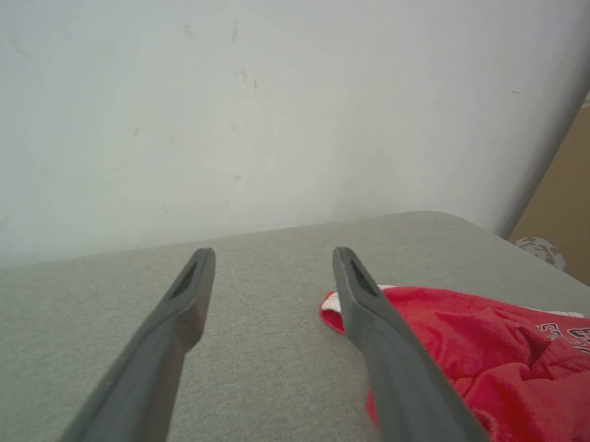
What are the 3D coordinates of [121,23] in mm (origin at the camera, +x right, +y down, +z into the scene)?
(-217, -248, 357)

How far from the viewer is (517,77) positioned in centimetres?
69.6

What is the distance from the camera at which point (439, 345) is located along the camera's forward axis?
245 mm

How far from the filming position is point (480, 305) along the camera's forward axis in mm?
280

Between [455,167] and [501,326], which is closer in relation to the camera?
[501,326]

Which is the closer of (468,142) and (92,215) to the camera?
(92,215)

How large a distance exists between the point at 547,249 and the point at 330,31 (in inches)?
35.12

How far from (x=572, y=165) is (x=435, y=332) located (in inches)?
34.62

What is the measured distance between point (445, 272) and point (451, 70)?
0.446 m

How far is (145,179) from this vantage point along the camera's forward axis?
1.534 feet

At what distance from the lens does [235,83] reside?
17.75 inches

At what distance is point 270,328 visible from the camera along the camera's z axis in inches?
10.56

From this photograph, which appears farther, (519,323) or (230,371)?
(519,323)

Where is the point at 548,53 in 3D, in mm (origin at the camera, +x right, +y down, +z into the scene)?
(604, -399, 701)

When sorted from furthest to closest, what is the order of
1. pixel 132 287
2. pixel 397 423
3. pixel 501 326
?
pixel 132 287 → pixel 501 326 → pixel 397 423

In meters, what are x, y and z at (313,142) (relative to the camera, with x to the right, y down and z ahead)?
(0.033, -0.145, 0.560)

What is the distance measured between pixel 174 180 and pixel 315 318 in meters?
0.334

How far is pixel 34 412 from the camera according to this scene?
0.602ft

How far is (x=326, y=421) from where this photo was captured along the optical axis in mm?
206

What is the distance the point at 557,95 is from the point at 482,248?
2.136ft

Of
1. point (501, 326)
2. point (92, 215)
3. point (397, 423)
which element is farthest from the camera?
point (92, 215)

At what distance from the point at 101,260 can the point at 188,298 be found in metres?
0.332

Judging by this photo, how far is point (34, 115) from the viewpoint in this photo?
1.202 ft
